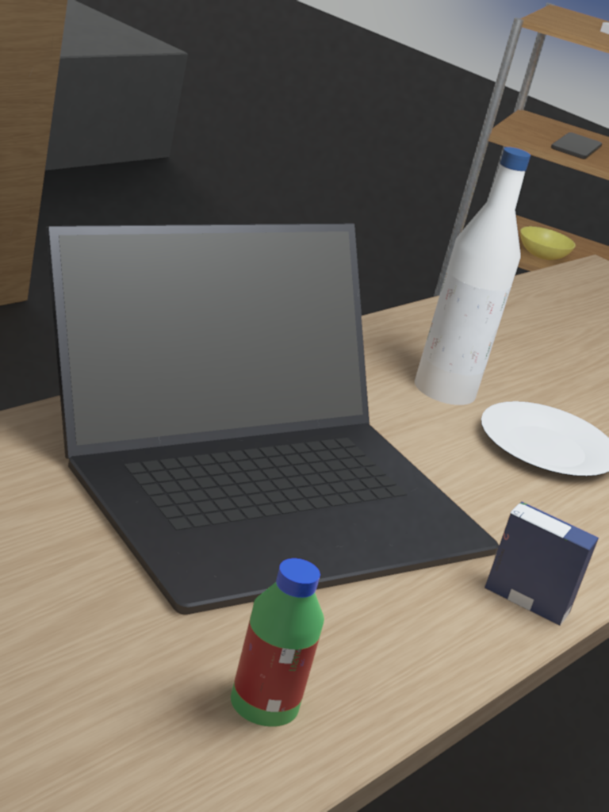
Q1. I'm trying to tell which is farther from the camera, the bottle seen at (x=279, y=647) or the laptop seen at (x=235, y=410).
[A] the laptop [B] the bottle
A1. A

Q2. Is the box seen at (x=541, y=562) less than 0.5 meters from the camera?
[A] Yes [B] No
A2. B

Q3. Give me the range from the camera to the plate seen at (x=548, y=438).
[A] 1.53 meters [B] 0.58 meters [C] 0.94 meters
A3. A

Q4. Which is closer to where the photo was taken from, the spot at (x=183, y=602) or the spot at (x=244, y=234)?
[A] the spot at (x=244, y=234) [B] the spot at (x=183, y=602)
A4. B

